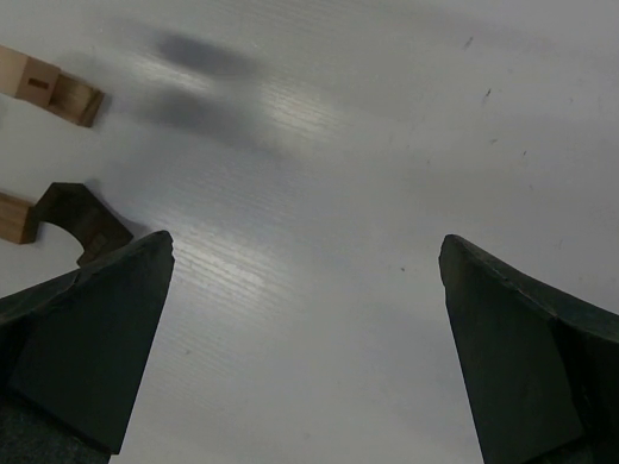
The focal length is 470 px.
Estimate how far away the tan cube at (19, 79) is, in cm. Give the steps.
True span: about 2.9 cm
Endpoints: (13, 97), (28, 55)
Span in pixels = sqrt((28 - 13)^2 + (97 - 55)^2) = 45 px
Depth = focal length * true span / span in pixels = 470 * 2.9 / 45 = 30.3 cm
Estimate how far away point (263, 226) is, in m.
0.321
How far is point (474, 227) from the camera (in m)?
0.295
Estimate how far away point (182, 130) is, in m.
0.334
